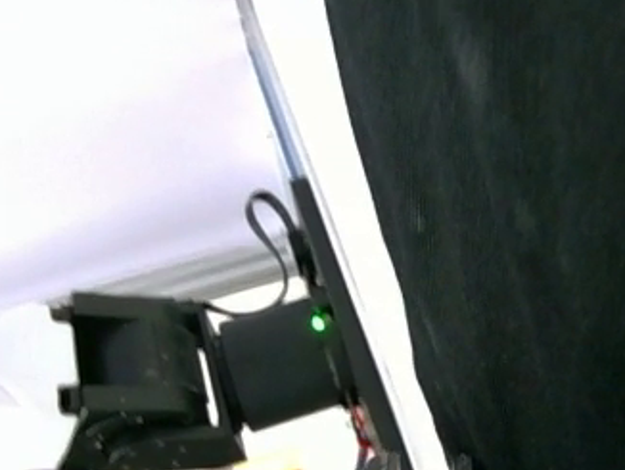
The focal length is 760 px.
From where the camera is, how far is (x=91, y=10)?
57.0 cm

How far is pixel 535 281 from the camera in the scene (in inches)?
4.54

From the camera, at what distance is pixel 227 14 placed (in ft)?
1.958

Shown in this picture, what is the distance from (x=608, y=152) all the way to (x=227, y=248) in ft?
2.363

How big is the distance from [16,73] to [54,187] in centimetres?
11.7

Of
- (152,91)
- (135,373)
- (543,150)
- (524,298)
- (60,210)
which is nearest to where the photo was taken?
(543,150)

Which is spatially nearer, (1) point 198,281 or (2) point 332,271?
(2) point 332,271

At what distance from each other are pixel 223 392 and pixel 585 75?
32.2 centimetres

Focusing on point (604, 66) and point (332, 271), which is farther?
point (332, 271)

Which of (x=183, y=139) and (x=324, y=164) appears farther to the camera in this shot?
(x=183, y=139)

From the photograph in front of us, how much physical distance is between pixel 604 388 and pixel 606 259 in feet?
0.068

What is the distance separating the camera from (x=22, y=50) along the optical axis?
0.582 meters

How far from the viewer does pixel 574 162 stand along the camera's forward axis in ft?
0.306

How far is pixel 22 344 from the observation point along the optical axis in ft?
1.130

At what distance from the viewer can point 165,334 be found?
376 millimetres

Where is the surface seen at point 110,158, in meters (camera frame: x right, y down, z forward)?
(-0.167, -0.062, 0.675)

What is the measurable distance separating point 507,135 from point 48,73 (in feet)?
1.787

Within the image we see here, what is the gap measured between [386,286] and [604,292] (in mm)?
191

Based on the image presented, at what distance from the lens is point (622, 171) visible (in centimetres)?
8.2

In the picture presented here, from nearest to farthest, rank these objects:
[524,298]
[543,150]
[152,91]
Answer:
[543,150] → [524,298] → [152,91]

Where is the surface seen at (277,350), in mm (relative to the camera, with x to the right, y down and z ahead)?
(-17, 58, 384)

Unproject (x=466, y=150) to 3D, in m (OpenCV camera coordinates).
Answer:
(0.027, -0.015, 0.132)

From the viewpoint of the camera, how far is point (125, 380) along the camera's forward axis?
1.153 feet
